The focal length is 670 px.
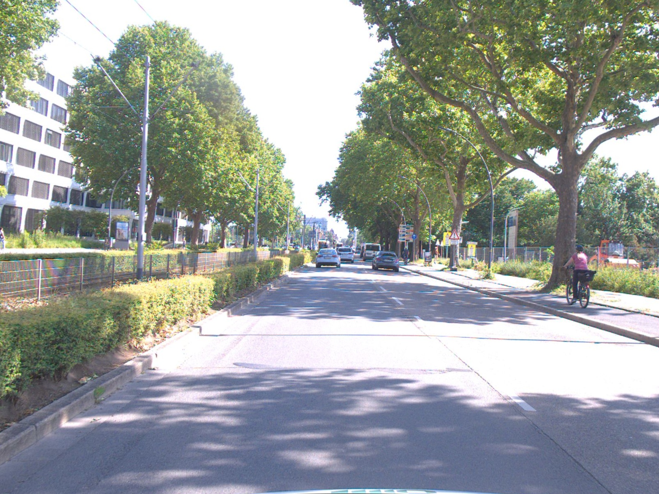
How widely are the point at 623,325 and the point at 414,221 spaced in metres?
61.7

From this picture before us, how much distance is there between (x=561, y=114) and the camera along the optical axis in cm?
2820

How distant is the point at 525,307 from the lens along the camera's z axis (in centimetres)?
2086

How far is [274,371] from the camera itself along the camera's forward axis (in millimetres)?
8497

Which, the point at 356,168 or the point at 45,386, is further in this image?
the point at 356,168

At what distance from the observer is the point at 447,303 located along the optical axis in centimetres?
2042

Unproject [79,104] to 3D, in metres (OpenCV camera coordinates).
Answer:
(-26.96, -14.66, 72.55)

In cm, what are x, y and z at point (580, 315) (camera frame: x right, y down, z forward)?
(656, 172, 1719)

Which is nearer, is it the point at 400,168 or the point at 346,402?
the point at 346,402

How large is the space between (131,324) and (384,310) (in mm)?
9491

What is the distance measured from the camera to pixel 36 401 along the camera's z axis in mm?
6051

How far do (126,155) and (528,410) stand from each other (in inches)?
2654

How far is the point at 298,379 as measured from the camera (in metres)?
7.98

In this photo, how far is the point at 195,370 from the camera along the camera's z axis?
339 inches

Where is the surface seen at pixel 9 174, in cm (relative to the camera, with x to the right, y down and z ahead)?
(-3837, -828, 8083)

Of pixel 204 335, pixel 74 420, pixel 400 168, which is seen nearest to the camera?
pixel 74 420

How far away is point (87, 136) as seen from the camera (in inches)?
2686

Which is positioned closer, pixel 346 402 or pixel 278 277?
pixel 346 402

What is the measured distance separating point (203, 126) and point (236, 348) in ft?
207

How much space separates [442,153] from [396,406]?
40357 millimetres

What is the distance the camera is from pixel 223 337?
11566 mm

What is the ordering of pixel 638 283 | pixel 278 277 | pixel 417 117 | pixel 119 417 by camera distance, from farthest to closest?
pixel 417 117 > pixel 278 277 > pixel 638 283 > pixel 119 417

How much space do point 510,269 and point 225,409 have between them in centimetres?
4050
